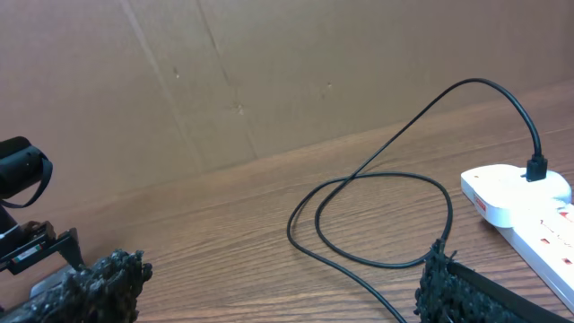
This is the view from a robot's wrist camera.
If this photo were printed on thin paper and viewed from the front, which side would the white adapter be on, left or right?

Right

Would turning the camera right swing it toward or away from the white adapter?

Toward

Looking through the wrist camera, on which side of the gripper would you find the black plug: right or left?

Right

